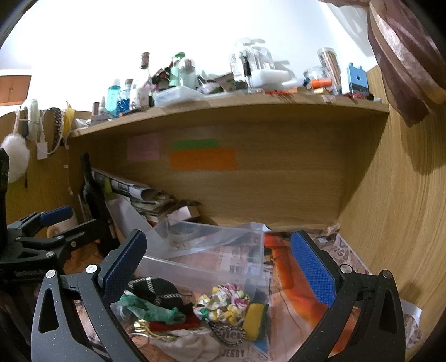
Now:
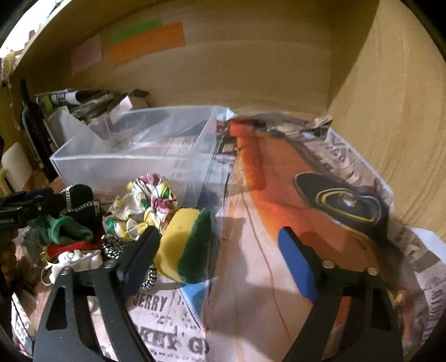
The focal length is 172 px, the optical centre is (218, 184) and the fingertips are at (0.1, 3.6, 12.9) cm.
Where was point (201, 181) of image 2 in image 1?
[255, 286]
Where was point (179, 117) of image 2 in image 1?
[227, 231]
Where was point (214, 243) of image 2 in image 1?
[268, 320]
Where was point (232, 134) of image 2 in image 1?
[266, 245]
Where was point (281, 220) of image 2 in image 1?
[306, 306]
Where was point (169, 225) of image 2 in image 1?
[247, 313]
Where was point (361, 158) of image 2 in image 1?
[358, 258]
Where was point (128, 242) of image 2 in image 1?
[217, 322]
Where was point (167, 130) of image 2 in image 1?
[218, 239]
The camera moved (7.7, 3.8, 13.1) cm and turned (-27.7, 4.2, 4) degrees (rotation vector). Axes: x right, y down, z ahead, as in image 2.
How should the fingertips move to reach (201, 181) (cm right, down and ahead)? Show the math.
Match in image 1: (255, 286)
Lens distortion: too large to triangulate
Estimated depth ≈ 20.9 cm
Right of the camera = (x - centre x) · depth / focal length = (201 - 218) · 20.9 / 172 = -2.1 cm
Down from the camera = (y - centre y) · depth / focal length = (181 - 184) · 20.9 / 172 = -0.4 cm
From the fingertips = (right, down, depth) - fingertips = (-2.1, -0.4, 20.9) - (0.1, 3.6, 12.9) = (-2.2, -4.0, 8.0) cm
Between the fingers? no
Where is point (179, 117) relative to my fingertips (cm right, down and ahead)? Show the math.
Match in image 1: (227, 231)
Lens distortion: too large to triangulate
Estimated depth ≈ 28.7 cm
Right of the camera ≈ -7.1 cm
Down from the camera ≈ -12.1 cm
From the fingertips = (right, down, depth) - fingertips = (-7.1, -12.1, 28.7) - (0.1, 3.6, 12.9) = (-7.2, -15.7, 15.8) cm
Between the fingers? no
